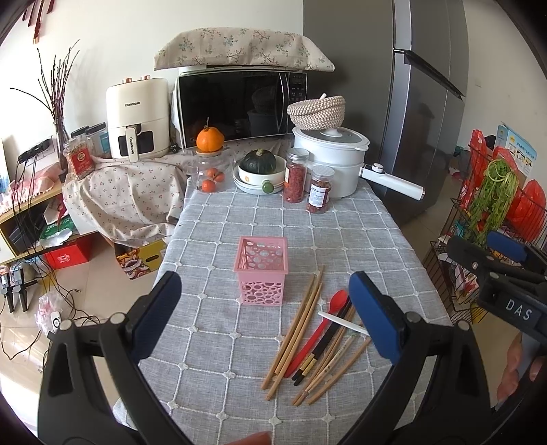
Weighing the pink holder at (262, 270) against the orange at (209, 139) for camera distance, the nearer is the pink holder.
Weighing the red spoon at (333, 305) against the woven basket at (316, 108) for camera distance, the nearer is the red spoon.
Weighing the green squash at (258, 161) against the white pot at (328, 154) for camera distance, the nearer is the white pot.
The z-distance from the camera to the microwave at (239, 106) is 0.614 m.
The air fryer at (137, 116) appears at a camera distance of 0.529 m.
